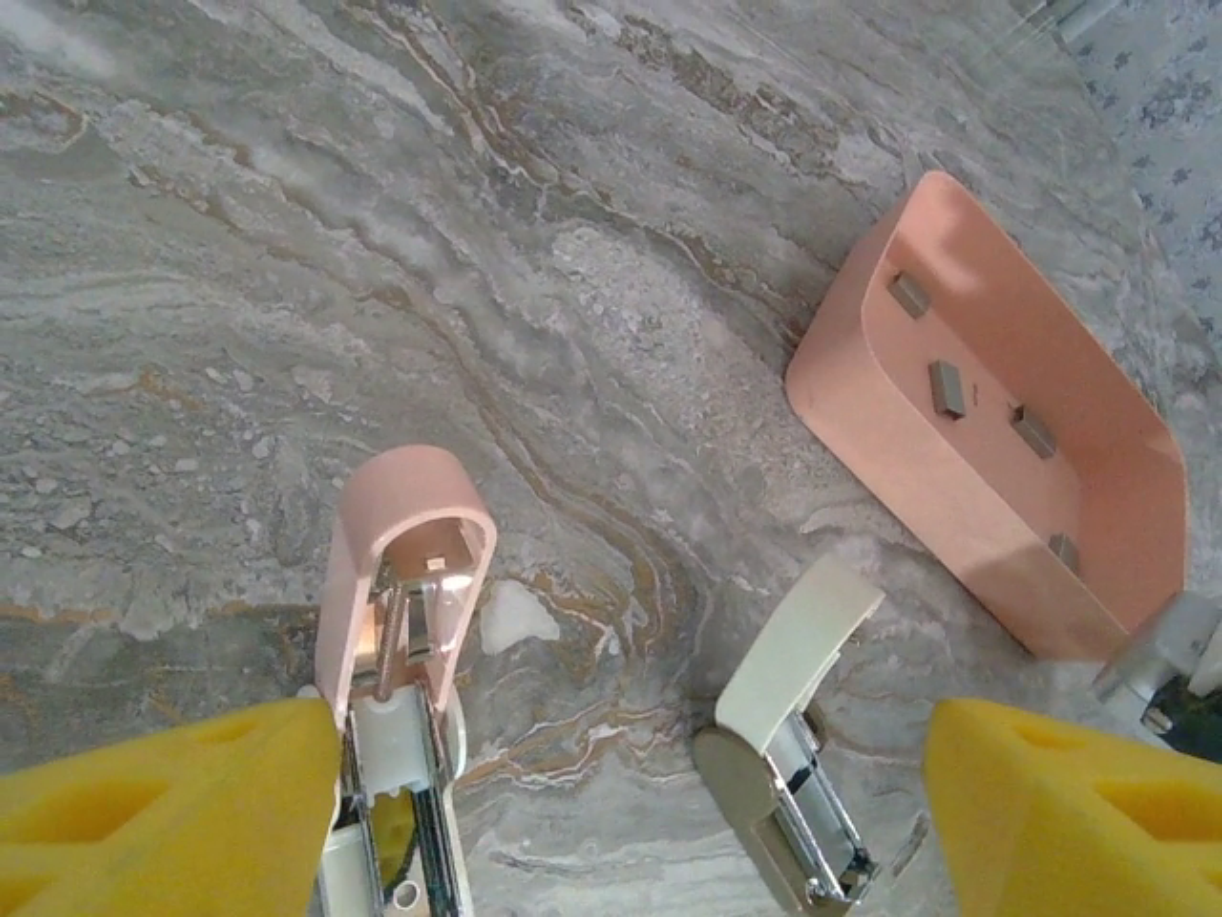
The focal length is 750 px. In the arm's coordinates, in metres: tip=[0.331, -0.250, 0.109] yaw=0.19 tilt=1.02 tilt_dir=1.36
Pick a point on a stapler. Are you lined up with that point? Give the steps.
Stapler: pixel (757, 759)
Going straight down, the gripper lands at: (441, 770)
Offset right in the picture ≈ 0.077 m
Offset up in the picture ≈ 0.004 m
Picture right, in the arm's axes = (cos(yaw), sin(yaw)) = (cos(0.19), sin(0.19)) = (0.982, 0.189)
Picture up, in the arm's axes = (-sin(yaw), cos(yaw)) = (-0.189, 0.982)
Move = offset right * picture right + offset up * picture up = 0.077 * (0.982, 0.189) + 0.004 * (-0.189, 0.982) = (0.075, 0.018) m
Target = tip + move = (0.331, -0.250) + (0.075, 0.018) = (0.406, -0.232) m
Distance to move = sqrt(0.075^2 + 0.018^2) = 0.077 m
Lined up (within 0.02 m)? 0.077 >= 0.02, so no
